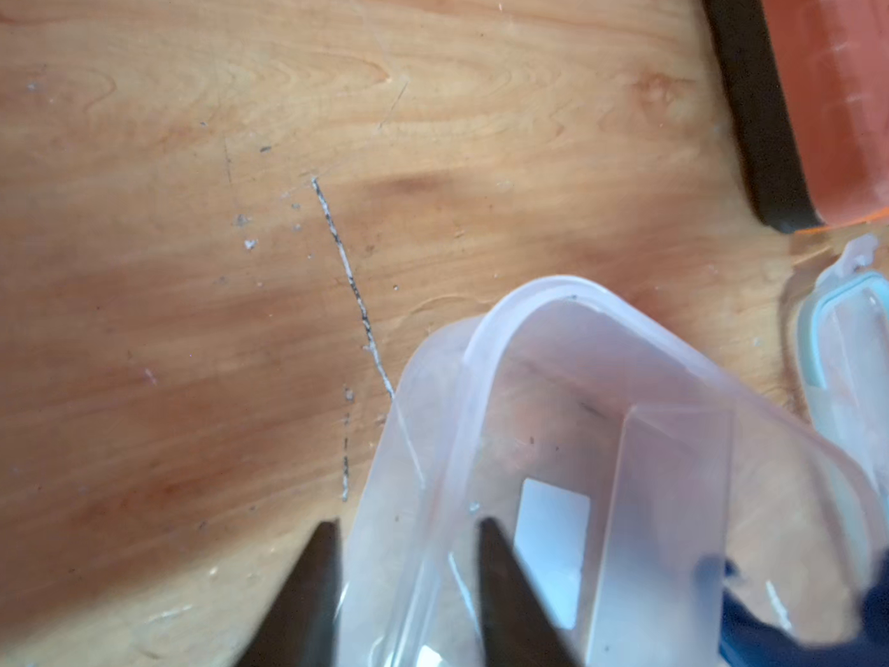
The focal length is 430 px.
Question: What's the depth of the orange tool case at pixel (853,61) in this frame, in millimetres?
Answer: 222

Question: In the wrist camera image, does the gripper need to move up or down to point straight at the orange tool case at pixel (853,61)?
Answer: up

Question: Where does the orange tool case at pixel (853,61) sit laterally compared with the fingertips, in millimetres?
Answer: 237 right

